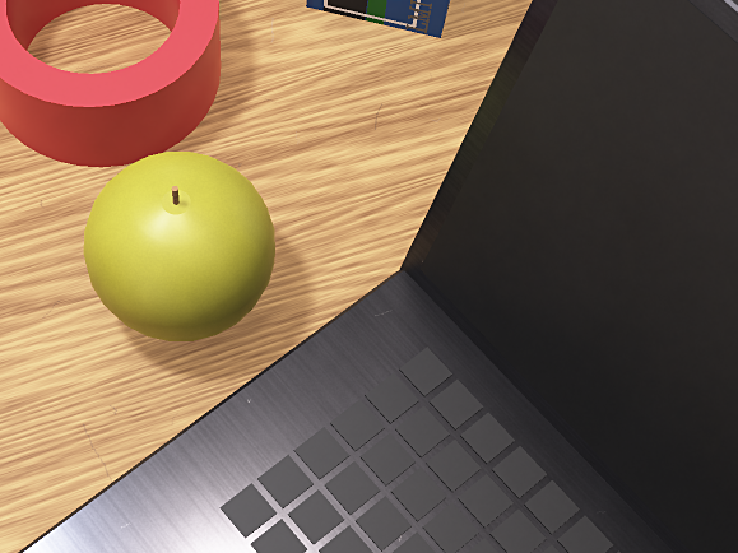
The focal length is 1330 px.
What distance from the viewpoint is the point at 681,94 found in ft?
1.424

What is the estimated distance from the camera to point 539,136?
48.7cm

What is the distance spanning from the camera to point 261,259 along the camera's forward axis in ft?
1.747

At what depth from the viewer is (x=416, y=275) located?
576 mm

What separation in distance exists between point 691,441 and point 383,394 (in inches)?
5.00

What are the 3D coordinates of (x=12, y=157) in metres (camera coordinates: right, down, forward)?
(-0.162, -0.054, 0.604)

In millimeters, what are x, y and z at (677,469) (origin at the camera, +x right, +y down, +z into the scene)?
(117, 74, 509)

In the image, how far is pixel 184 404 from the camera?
1.824 ft

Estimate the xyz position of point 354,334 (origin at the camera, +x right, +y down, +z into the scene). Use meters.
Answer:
(-0.006, 0.025, 0.564)

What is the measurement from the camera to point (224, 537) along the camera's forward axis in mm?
519

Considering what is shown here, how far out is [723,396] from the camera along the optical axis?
0.476 meters

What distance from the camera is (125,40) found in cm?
63.9

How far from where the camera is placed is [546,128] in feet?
1.584
